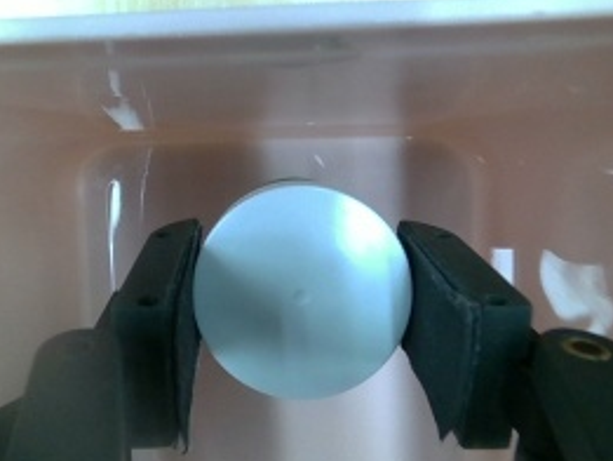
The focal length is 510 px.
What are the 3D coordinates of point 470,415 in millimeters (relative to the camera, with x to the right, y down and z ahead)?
(24, 27, 78)

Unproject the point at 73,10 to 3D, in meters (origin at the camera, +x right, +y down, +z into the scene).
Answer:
(-0.089, -0.085, 0.187)

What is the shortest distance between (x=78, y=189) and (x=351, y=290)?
132 millimetres

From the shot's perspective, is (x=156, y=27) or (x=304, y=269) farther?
(x=304, y=269)

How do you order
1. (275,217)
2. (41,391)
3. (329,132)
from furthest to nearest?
(329,132) → (275,217) → (41,391)

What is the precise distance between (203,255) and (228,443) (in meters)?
0.139

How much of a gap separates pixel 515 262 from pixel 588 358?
0.405 ft

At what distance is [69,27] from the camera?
67mm

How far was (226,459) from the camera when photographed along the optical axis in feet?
0.661

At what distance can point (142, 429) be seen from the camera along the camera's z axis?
0.244ft

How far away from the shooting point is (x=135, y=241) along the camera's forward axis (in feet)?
0.614

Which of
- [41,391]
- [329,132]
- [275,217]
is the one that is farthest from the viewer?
[329,132]

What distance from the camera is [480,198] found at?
0.615 feet

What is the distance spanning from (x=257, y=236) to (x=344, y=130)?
4.04 inches

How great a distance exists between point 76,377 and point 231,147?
0.439 ft

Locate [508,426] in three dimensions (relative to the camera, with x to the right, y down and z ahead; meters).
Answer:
(0.030, 0.029, 0.079)

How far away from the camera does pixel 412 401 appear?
0.650 ft

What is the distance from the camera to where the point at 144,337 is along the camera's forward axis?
7.1 cm

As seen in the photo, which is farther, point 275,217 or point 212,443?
point 212,443

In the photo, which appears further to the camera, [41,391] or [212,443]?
[212,443]

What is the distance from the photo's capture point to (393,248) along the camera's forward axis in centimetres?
9.1

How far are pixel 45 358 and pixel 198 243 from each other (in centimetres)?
4.4

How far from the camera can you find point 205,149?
0.185 metres
